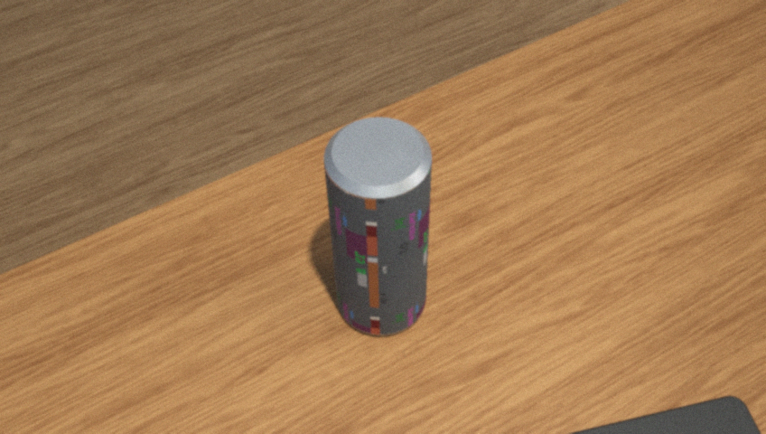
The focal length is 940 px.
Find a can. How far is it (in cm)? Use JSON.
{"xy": [379, 222], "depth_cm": 46.1}
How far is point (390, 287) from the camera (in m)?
0.507
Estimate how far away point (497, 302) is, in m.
0.563
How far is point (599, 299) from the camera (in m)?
0.563
